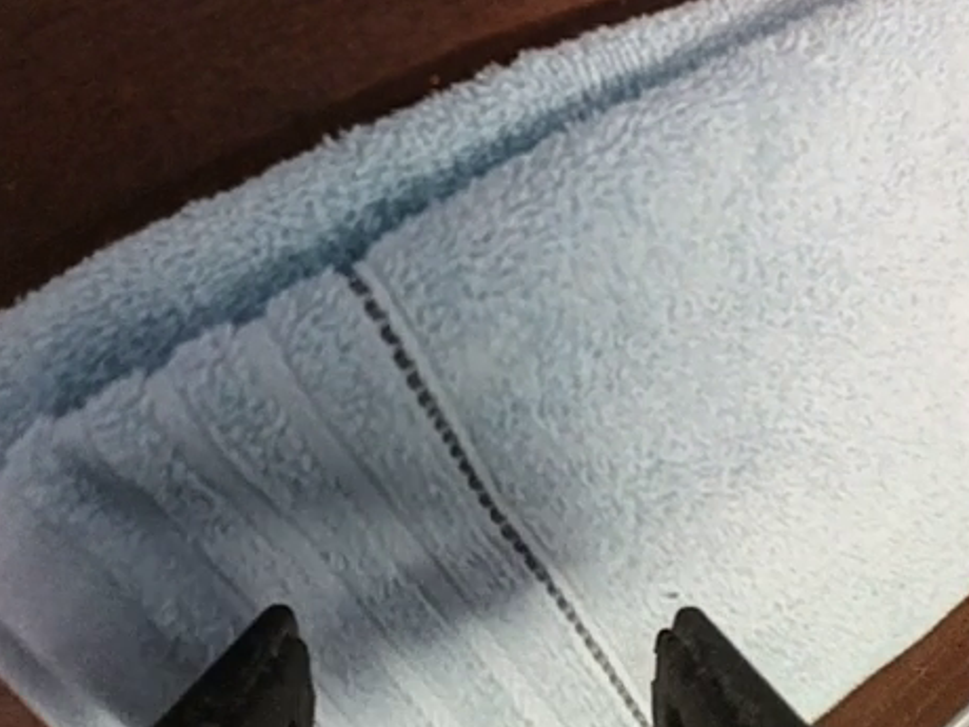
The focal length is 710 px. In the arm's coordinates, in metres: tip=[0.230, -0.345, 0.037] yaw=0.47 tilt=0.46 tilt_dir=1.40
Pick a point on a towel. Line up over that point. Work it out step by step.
Towel: pixel (721, 308)
Going straight down, the gripper lands at: (446, 580)
Gap right in the picture ~ 0.050 m
Gap up in the picture ~ 0.045 m
Picture right, in the arm's axes = (cos(yaw), sin(yaw)) = (cos(0.47), sin(0.47)) = (0.892, 0.453)
Picture up, in the arm's axes = (-sin(yaw), cos(yaw)) = (-0.453, 0.892)
Move = gap right * picture right + gap up * picture up = 0.050 * (0.892, 0.453) + 0.045 * (-0.453, 0.892) = (0.024, 0.063) m
Goal = tip + move = (0.230, -0.345) + (0.024, 0.063) = (0.254, -0.282) m
Distance to move = sqrt(0.024**2 + 0.063**2) = 0.067 m
Already lined up (within 0.02 m)? 0.067 >= 0.02, so no
